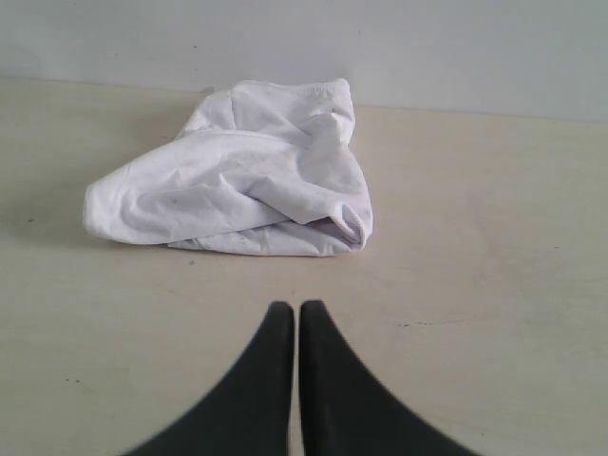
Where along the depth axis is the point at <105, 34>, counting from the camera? Around 664 millimeters
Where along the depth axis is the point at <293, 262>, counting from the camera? Around 396 millimeters
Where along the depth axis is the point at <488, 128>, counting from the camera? Around 608 millimeters
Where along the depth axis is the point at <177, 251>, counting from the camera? Around 408 millimeters
